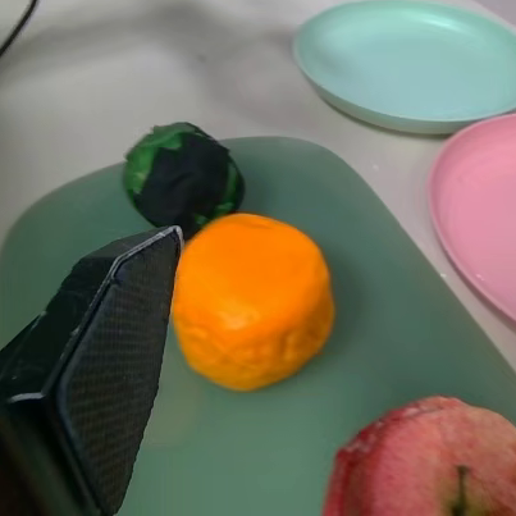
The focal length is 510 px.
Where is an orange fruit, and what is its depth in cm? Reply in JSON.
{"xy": [254, 307], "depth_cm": 19.3}
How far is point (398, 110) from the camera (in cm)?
37.6
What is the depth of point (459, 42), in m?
0.451
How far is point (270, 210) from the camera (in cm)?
30.0
